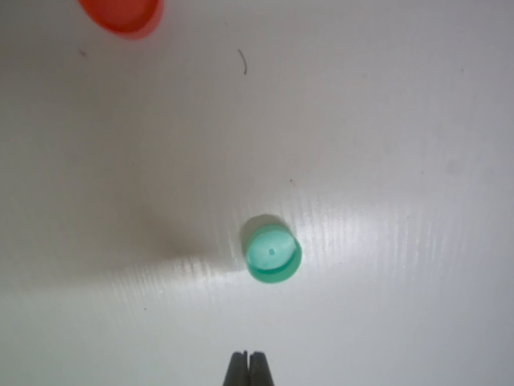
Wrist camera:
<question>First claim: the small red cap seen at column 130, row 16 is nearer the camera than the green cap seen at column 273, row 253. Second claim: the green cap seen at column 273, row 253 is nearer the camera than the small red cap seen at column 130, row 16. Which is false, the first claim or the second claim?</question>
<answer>the second claim</answer>
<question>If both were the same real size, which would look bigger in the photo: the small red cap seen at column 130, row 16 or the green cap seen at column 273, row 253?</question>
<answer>the small red cap</answer>
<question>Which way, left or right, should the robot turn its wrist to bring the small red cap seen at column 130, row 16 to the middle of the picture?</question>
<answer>left</answer>
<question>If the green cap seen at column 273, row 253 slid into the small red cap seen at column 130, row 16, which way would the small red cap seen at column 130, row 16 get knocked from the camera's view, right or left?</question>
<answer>left</answer>
